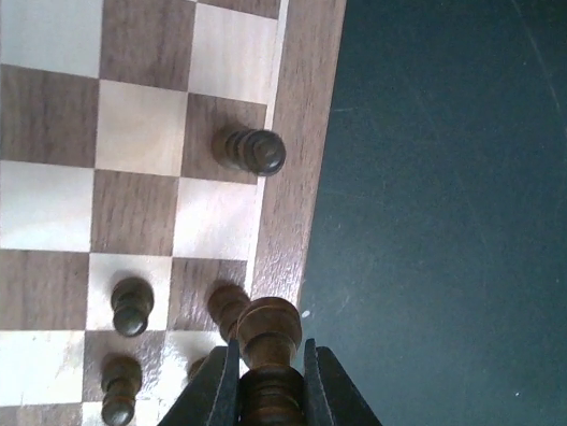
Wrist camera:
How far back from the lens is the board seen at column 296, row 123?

16.5 centimeters

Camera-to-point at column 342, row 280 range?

21.3 centimeters

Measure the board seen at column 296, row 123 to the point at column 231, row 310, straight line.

7.6 centimeters

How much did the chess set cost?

Can't tell from the photo.

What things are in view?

A chessboard, several dark brown chess pieces, a dark surface and the black fingers of a gripper are in view.

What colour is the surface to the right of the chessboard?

It is a dark green-blue.

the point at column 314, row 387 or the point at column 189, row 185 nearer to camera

The point at column 314, row 387

